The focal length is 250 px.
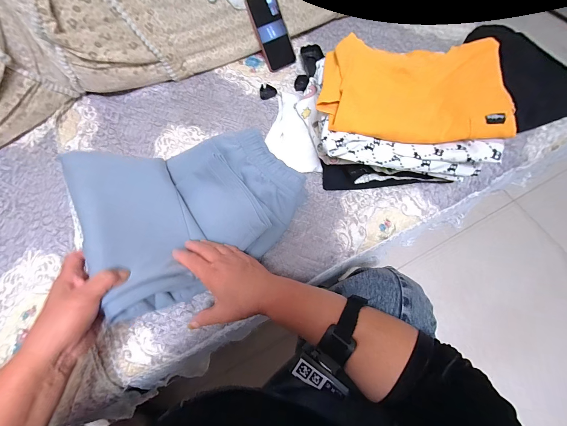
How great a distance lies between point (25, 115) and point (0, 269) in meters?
0.33

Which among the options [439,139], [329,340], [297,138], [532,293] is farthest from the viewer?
[532,293]

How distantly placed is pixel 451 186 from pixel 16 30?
2.885 ft

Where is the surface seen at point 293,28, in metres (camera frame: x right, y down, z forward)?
(0.024, -0.453, 0.625)

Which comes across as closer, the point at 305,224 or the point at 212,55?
the point at 305,224

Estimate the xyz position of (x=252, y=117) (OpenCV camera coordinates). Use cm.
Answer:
(-7.1, -21.4, 57.4)

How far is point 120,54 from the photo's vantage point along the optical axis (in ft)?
1.74

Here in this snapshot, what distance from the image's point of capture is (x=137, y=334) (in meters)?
0.42

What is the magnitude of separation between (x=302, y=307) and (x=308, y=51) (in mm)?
598

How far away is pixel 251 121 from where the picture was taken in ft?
1.87

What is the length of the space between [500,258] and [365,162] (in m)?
0.73

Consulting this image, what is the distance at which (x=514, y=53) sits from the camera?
1.757 feet

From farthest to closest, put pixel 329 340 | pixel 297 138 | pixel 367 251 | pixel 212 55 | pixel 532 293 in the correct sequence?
pixel 532 293
pixel 212 55
pixel 297 138
pixel 367 251
pixel 329 340

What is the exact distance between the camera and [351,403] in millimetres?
334

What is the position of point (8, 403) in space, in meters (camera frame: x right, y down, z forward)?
(-0.258, 0.178, 0.239)

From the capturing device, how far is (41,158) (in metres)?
0.55

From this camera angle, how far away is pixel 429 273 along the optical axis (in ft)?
2.67

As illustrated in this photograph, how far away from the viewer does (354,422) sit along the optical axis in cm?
32.6

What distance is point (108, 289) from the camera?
300 mm

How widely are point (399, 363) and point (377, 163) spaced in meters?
0.28

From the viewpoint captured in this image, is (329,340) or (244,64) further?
(244,64)

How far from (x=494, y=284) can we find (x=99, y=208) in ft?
3.47

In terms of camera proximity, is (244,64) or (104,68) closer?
(104,68)
